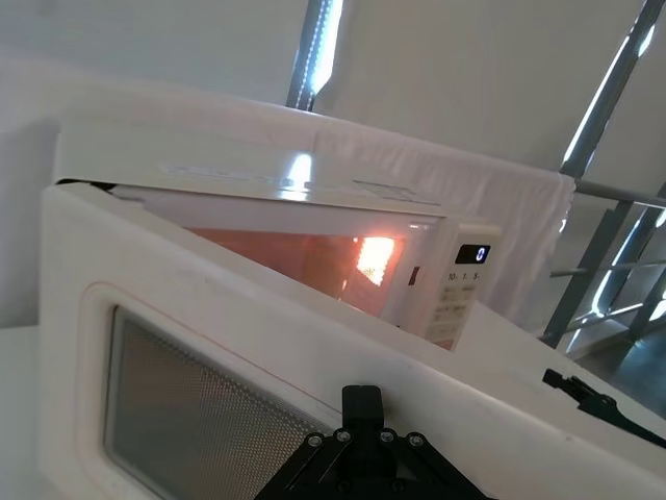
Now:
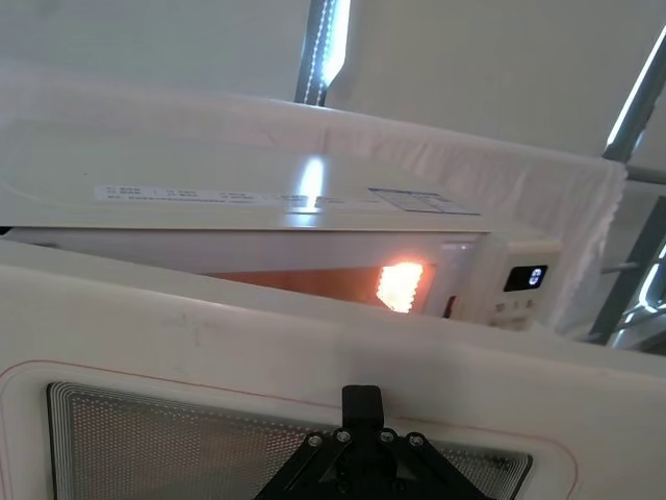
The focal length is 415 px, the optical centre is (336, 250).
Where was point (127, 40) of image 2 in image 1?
[141, 43]
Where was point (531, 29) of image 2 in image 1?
[496, 54]
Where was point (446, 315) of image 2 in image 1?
[411, 282]
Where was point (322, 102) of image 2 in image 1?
[310, 108]
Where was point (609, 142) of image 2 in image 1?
[565, 159]
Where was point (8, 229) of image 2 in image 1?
[114, 186]
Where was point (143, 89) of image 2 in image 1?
[165, 89]
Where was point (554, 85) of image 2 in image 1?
[515, 105]
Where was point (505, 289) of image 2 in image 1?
[456, 261]
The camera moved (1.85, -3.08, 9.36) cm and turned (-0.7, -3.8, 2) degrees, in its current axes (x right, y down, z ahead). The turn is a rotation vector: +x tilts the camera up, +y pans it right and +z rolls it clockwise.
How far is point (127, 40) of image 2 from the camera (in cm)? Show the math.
In image 1: (141, 43)
Lens distortion: small
Corrected for the turn = (141, 43) rotated by (0.7, 3.8, -2) degrees = (166, 49)
Disparity in x = 166 - 127 = 39 px
Pixels from centre = 166 - 336 = -170 px
Depth = (focal length * move right - pixels from centre * move ahead) / disparity = (415 * 1.85 - (-170) * 9.36) / 39 = (767.75 - (-1591.2)) / 39 = 2358.95 / 39 = 60.5 cm
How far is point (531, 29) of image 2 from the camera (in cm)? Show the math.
In image 1: (496, 54)
Lens distortion: small
Corrected for the turn = (496, 54) rotated by (0.7, 3.8, -2) degrees = (522, 36)
Disparity in x = 522 - 531 = -9 px, too small to triangulate
Depth by eye ≈ 102.9 cm
